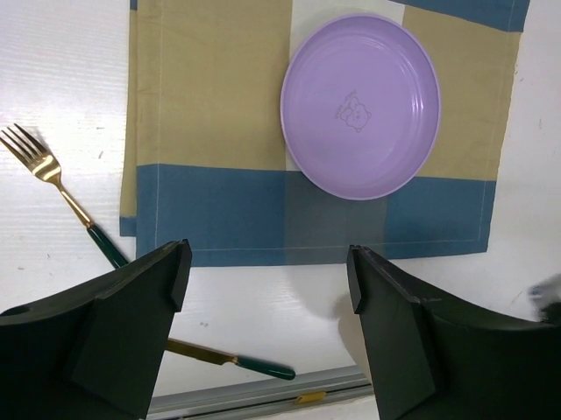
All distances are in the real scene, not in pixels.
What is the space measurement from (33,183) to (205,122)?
17.1cm

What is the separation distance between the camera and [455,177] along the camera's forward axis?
0.458m

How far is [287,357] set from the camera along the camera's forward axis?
0.432 metres

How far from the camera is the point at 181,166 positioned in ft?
1.160

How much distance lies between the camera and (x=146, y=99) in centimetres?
33.4

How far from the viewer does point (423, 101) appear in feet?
1.345

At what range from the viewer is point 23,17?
296 mm

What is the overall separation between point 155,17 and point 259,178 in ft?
0.609

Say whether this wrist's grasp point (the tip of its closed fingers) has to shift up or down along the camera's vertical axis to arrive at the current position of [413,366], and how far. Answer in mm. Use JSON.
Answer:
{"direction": "down", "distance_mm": 20}

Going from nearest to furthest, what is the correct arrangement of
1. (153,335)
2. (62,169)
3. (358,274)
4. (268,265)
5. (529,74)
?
(153,335), (358,274), (62,169), (268,265), (529,74)

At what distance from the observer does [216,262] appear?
0.382 m

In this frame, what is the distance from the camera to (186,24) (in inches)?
13.06

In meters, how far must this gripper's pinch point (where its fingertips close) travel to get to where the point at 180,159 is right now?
0.236

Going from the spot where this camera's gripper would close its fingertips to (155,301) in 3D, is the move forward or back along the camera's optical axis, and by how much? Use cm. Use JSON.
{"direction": "back", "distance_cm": 3.0}

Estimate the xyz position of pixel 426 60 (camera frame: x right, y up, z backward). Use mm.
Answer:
(168, 176, -393)

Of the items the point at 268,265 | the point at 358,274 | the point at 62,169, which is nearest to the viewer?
the point at 358,274

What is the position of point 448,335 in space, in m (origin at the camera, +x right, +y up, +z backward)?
(0.032, -0.023, -0.065)

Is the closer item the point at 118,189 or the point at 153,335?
the point at 153,335

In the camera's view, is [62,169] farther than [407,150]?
No

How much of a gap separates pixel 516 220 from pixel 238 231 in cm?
41.4

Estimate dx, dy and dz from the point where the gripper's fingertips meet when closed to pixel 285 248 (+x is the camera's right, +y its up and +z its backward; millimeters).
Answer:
(12, -25, -254)

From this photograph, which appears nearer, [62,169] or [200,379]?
[62,169]

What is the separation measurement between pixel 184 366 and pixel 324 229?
22.7 centimetres

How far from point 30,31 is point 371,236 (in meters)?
0.408

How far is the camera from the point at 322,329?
0.440m

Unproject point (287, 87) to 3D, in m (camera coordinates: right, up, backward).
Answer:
(0.008, 0.134, -0.364)

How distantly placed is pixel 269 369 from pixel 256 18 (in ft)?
1.303
